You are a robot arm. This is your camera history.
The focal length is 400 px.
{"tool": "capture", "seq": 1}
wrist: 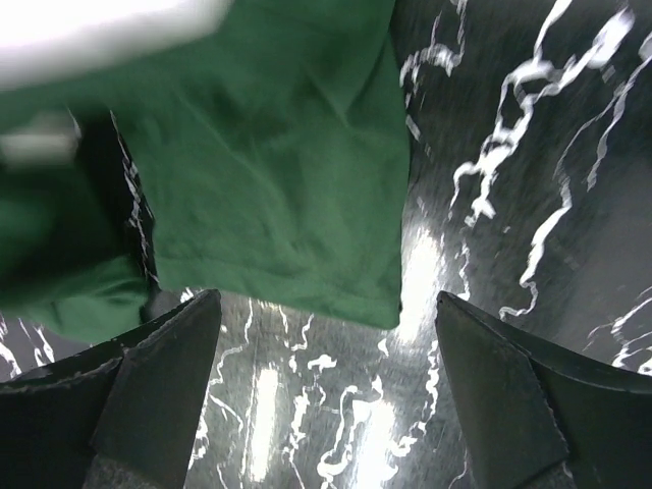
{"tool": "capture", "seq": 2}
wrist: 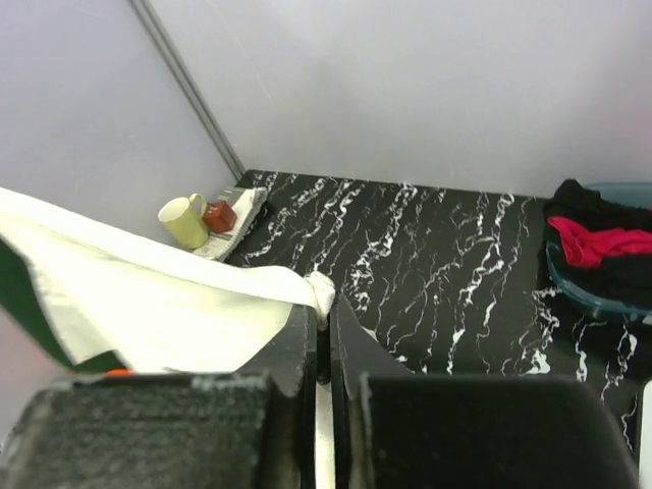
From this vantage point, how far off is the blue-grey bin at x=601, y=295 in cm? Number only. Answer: 54.6
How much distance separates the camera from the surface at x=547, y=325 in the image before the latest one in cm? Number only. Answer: 24.0
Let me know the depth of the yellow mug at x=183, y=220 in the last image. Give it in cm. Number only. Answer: 92.6
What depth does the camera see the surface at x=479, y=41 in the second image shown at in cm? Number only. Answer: 62.1
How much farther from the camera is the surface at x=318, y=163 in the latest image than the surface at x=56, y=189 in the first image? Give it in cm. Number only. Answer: 75.5
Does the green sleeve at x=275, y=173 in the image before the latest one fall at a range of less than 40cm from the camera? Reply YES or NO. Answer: YES.
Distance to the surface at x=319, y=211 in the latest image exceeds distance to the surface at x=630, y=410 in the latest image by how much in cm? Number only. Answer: 44.7
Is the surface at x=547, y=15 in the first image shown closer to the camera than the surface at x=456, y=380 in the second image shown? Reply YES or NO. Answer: NO.
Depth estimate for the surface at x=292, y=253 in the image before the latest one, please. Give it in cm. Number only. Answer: 26.9
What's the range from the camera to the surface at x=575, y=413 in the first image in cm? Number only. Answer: 6.5
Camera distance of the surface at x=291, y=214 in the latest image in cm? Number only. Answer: 98.9
